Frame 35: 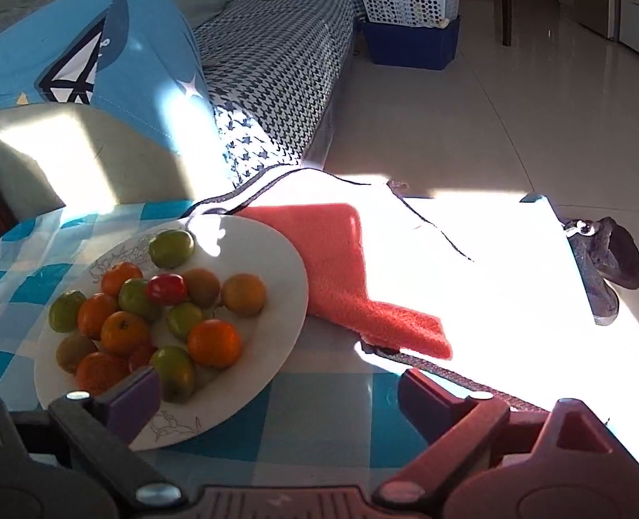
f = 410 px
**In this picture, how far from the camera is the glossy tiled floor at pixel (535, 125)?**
Around 110.8 centimetres

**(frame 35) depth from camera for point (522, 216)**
Around 30.6 centimetres

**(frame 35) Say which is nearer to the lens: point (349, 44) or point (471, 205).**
Point (471, 205)

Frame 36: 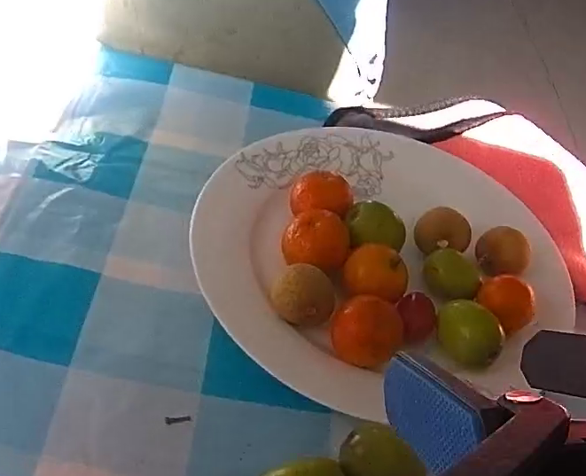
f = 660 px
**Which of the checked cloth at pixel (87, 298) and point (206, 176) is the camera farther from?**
Point (206, 176)

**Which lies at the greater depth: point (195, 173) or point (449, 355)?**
Point (195, 173)

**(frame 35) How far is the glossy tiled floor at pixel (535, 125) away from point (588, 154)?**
Around 20.4 centimetres

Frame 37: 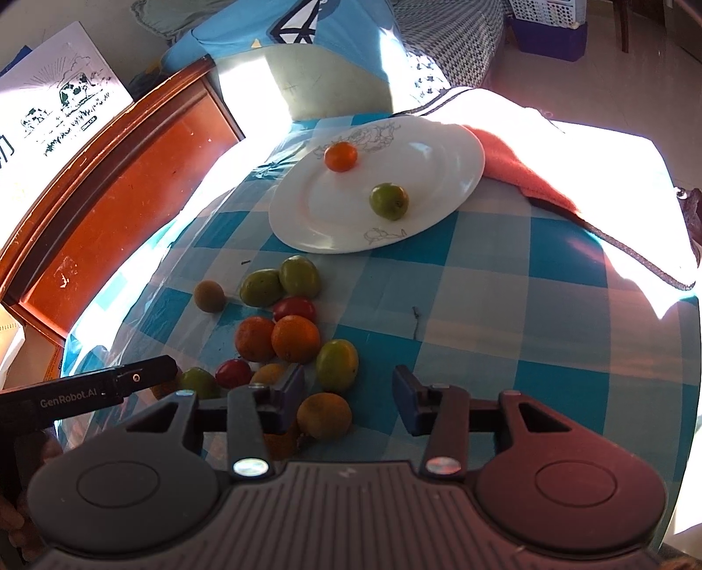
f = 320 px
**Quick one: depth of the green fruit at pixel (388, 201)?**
Around 22.6 centimetres

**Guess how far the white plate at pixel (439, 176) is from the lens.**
Around 25.1 centimetres

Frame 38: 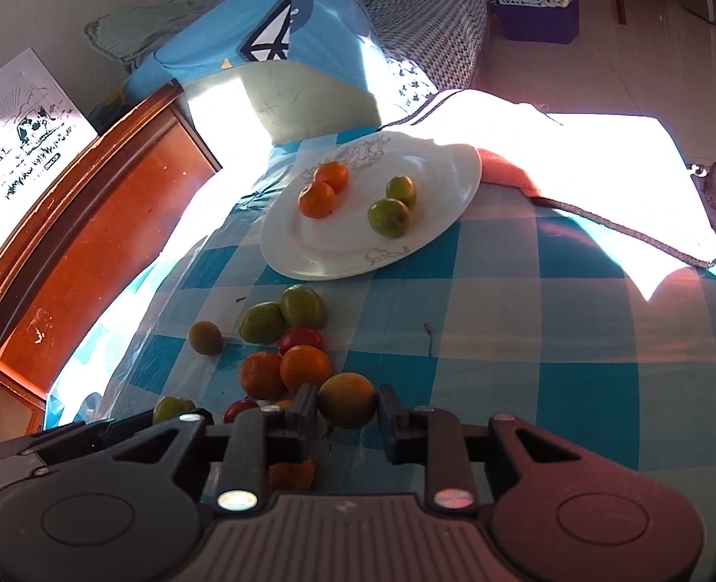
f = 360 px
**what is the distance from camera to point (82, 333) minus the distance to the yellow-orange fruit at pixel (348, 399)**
Around 22.5 centimetres

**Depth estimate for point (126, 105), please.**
Around 49.0 centimetres

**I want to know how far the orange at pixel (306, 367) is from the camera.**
Around 20.1 centimetres

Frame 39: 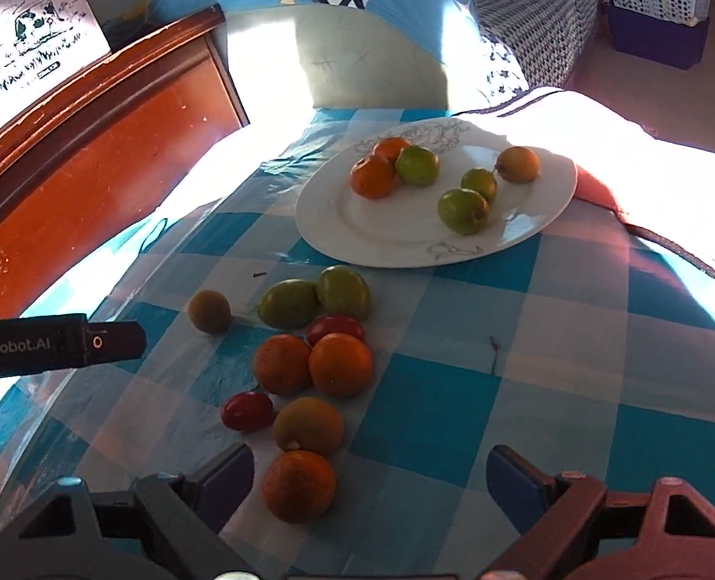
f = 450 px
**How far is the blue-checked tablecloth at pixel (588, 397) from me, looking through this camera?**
Around 18.1 centimetres

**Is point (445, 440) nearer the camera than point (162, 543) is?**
No

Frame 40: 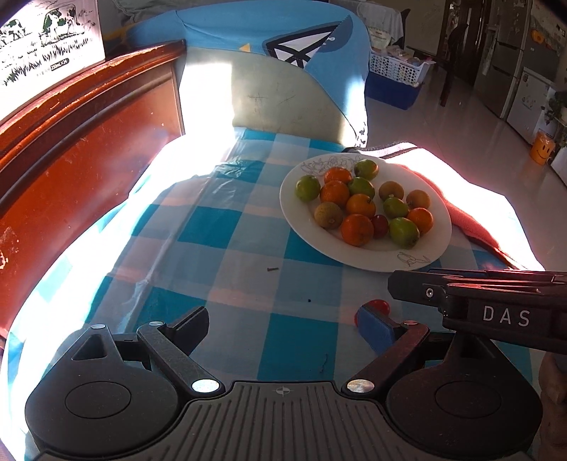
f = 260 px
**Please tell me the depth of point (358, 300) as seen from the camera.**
Around 21.9 centimetres

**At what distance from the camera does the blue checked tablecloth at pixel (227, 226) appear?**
Around 27.3 centimetres

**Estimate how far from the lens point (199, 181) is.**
Around 32.7 centimetres

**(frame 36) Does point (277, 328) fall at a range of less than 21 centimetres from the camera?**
No

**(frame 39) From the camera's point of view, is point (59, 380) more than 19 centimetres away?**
Yes

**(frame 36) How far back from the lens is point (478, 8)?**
Around 153.8 centimetres

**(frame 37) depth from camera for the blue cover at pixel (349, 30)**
Around 29.6 centimetres

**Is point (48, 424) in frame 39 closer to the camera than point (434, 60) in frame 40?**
Yes

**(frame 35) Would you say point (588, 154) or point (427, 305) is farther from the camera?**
Point (588, 154)

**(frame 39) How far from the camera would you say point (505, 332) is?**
Around 21.9 centimetres

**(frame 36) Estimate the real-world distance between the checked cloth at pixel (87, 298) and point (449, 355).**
Around 16.7 centimetres

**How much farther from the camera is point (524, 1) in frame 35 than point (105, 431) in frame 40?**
268.6 centimetres

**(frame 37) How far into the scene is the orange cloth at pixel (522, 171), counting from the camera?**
Around 20.7 centimetres

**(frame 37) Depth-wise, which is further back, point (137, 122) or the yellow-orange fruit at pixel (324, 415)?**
Point (137, 122)

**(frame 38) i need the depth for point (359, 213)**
Around 30.5 centimetres

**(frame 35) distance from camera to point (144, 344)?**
Around 23.0 centimetres

